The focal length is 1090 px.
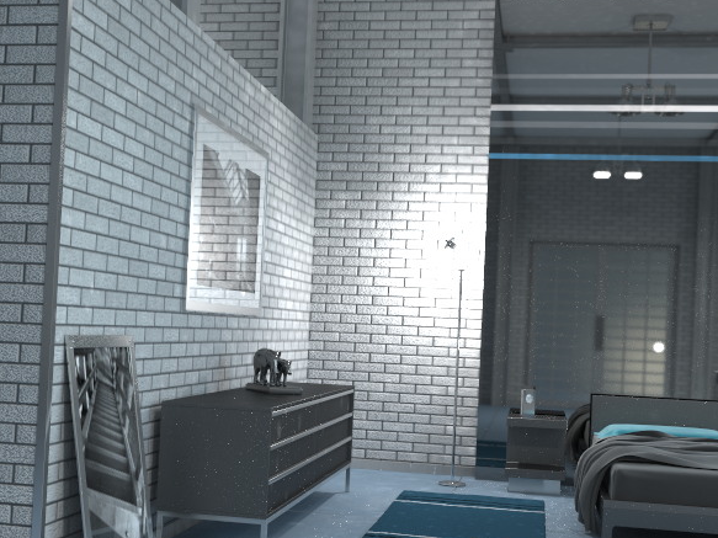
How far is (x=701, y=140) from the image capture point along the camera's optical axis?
776 cm

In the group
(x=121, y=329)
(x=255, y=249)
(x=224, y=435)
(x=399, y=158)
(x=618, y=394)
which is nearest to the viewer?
(x=121, y=329)

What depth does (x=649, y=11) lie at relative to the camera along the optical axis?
787 cm

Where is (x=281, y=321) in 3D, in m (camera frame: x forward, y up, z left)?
(7.37, -0.36, 0.53)

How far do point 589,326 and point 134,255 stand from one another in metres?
4.12

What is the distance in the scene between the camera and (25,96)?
154 inches

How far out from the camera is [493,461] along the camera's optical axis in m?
7.85

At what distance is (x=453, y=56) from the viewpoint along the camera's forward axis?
823 centimetres

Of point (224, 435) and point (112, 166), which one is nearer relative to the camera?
point (112, 166)

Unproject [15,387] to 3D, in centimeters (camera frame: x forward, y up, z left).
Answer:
(385, -42, 123)

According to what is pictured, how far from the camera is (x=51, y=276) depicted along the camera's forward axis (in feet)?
12.6

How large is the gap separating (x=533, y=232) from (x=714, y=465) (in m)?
2.66

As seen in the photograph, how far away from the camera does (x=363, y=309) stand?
27.0 feet

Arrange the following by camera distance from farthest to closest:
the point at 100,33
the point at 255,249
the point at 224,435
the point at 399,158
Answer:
the point at 399,158 → the point at 255,249 → the point at 224,435 → the point at 100,33

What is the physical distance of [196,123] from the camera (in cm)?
535

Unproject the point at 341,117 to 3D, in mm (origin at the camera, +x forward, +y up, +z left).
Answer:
(8342, 1150, 134)

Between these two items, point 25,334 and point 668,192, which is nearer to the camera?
point 25,334

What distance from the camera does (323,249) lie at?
8299 millimetres

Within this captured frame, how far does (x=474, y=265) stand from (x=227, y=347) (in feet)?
7.24

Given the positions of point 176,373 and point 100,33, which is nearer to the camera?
point 100,33

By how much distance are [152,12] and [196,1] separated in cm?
73

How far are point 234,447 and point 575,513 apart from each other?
2.64m

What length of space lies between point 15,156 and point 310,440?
2498 millimetres
